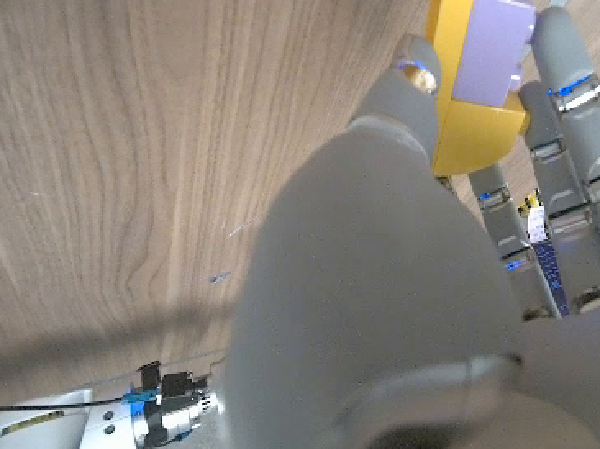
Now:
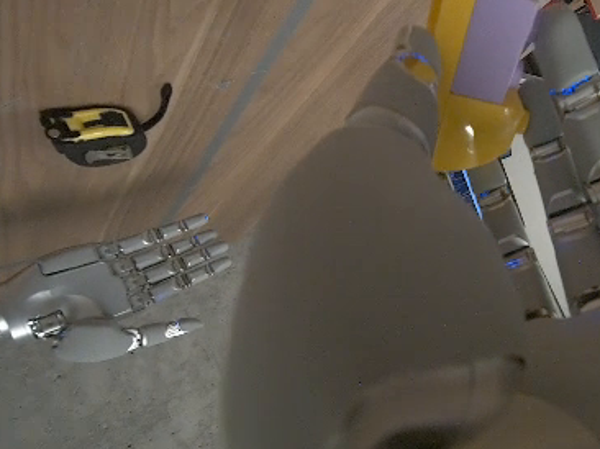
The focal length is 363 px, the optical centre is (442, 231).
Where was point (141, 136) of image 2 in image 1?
hidden
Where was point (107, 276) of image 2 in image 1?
hidden
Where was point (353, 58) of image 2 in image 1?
[505, 161]
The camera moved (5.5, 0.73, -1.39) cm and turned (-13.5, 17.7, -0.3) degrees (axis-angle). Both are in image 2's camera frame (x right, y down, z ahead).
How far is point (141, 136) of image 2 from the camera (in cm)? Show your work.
Match in image 1: hidden, so can't triangulate
Depth by eye ≈ 37.0 cm
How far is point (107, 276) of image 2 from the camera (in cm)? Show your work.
Match in image 1: hidden, so can't triangulate
Depth by eye ≈ 40.9 cm
